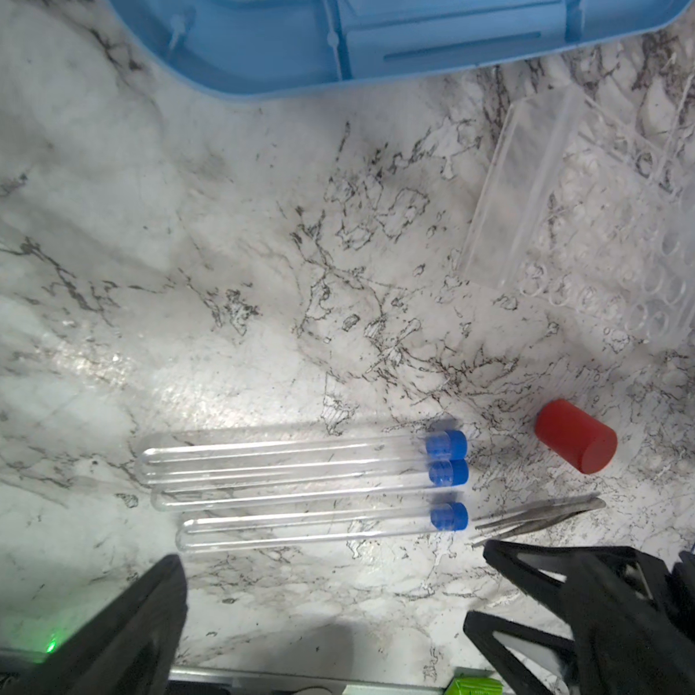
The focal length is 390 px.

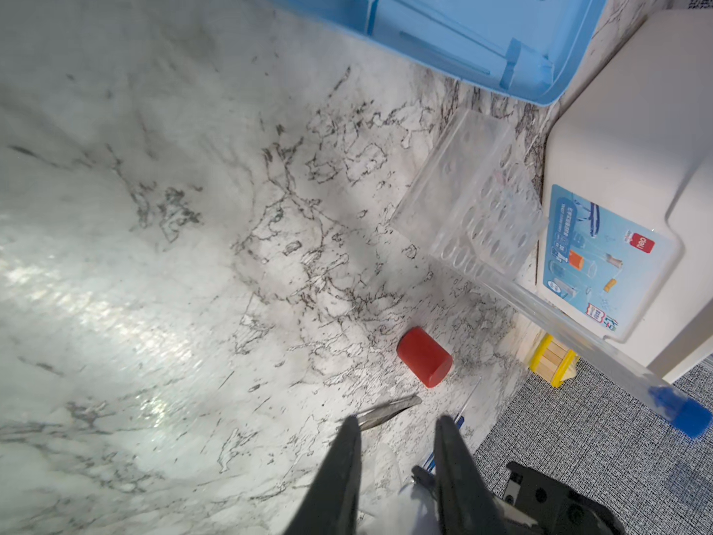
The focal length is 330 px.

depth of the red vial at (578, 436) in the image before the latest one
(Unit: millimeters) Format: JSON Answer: {"result_mm": 223}
